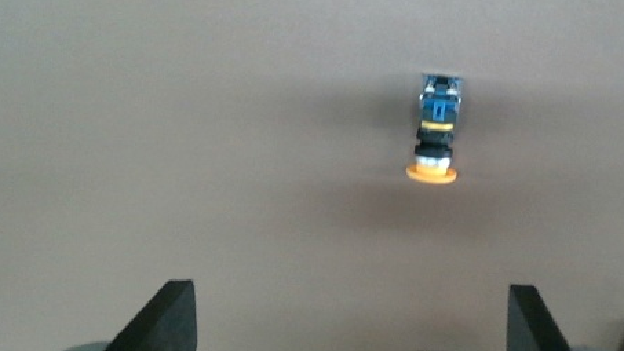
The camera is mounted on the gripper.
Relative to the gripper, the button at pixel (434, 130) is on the right.
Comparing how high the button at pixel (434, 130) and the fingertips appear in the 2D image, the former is higher.
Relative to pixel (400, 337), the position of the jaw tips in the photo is higher.
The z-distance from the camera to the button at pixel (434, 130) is 15.3 inches.
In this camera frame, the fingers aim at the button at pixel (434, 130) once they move up.
